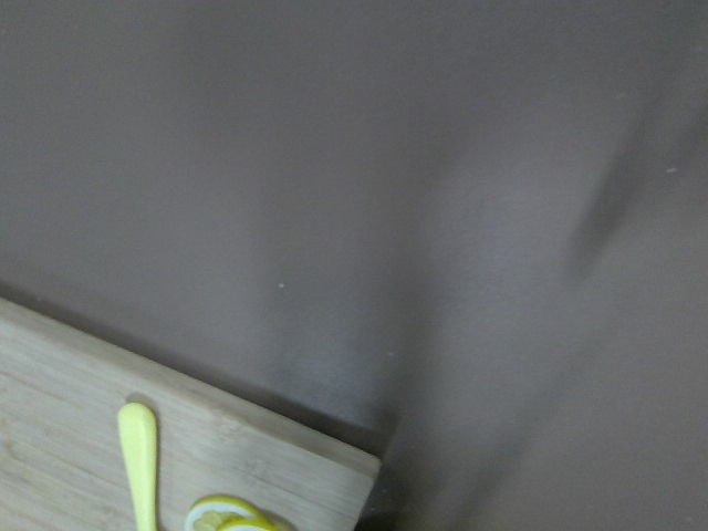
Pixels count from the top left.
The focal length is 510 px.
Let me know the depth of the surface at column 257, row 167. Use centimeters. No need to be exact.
Estimated at 24 centimeters.

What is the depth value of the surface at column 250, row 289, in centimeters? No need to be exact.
It's roughly 26 centimeters from the lens.

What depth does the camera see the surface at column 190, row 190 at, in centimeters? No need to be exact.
That's 25 centimeters.

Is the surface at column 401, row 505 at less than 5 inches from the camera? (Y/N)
N

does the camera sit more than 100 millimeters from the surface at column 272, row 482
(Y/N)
Y

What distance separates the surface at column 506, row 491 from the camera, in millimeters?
It's 273 millimeters away.

